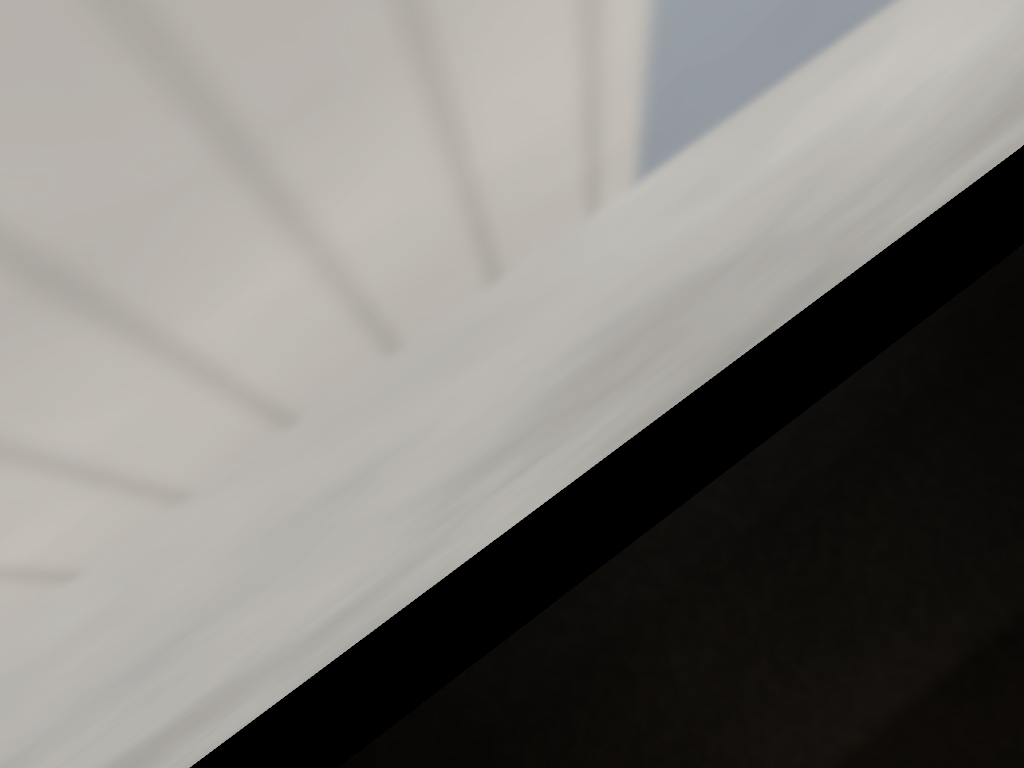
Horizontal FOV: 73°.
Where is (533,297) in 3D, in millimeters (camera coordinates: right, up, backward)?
(28, 112, -889)

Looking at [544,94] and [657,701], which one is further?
[657,701]

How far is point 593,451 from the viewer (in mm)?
1978

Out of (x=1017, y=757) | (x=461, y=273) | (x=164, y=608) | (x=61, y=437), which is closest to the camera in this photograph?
(x=61, y=437)

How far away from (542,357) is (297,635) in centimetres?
93.5

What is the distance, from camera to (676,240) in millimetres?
1042

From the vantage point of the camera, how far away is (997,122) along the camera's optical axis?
1785mm

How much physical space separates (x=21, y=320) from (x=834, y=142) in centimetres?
114.2

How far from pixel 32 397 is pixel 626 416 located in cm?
152.2

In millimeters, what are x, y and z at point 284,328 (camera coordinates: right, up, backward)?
(-203, 50, -617)

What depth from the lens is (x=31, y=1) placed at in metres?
0.309

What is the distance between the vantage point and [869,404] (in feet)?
6.709

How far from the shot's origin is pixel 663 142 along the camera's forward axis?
773 mm

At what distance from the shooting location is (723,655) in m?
1.882

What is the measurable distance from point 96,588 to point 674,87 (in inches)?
33.00

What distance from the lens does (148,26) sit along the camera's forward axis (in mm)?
347

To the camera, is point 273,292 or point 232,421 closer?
point 273,292

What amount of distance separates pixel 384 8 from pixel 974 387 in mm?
2164

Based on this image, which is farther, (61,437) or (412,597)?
(412,597)

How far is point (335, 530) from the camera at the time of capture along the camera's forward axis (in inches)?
44.95

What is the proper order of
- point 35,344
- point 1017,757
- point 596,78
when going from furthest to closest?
point 1017,757 > point 596,78 > point 35,344

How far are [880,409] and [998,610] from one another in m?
0.601

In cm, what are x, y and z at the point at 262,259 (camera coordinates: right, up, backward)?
(-19.2, 9.6, -53.0)
